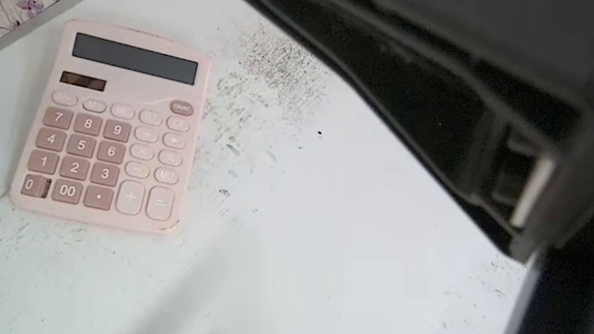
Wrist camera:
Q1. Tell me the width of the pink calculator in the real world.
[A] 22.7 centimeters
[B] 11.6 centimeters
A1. B

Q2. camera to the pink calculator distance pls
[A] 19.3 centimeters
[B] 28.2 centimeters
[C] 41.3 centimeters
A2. C

